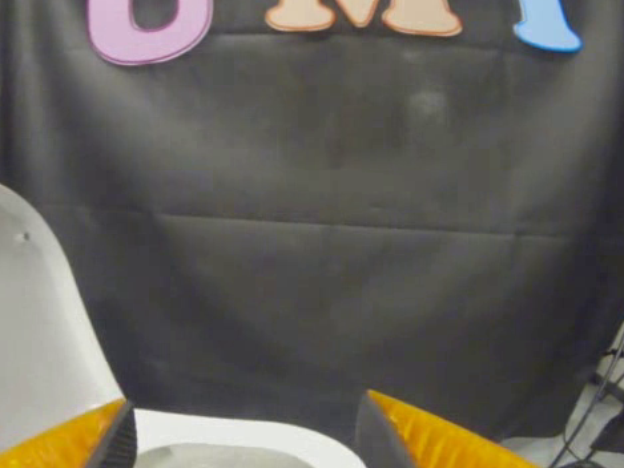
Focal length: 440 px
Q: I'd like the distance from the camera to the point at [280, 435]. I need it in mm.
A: 511mm.
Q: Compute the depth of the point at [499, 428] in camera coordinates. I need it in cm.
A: 85.6cm.
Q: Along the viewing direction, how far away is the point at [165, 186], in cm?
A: 76.7cm.
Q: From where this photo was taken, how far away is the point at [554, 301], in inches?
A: 30.5in.
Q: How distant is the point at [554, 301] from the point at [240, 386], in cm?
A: 66.3cm.
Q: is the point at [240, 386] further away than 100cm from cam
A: No.
